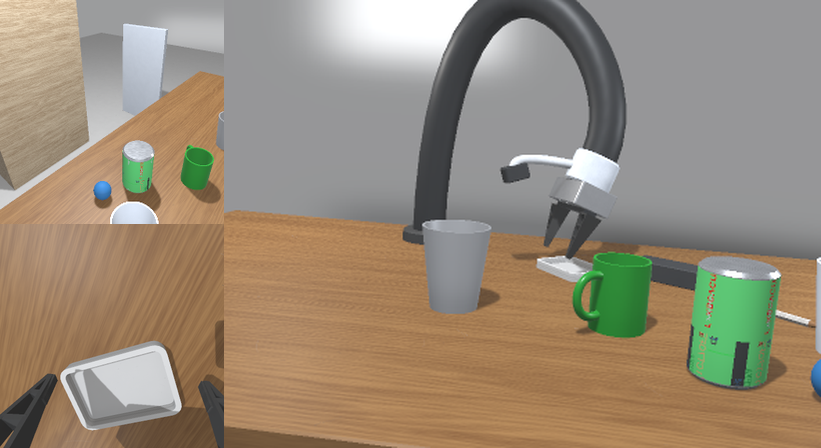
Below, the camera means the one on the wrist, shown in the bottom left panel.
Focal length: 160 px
How much extra distance from the camera does the spot at <1, 349> have compared with the spot at <103, 264>?
approximately 1.6 in

Find out if the tray near <122, 386> is farther than 9 in from the camera
(yes/no)
no

is the spot at <155, 250> closer than 10 in to the camera
(yes/no)
yes

Tell me which of the spot at <214, 360> and the spot at <15, 310> is more distant from the lens.
the spot at <15, 310>

Tell which is farther away: the spot at <32, 270> or the spot at <207, 305>.
the spot at <32, 270>

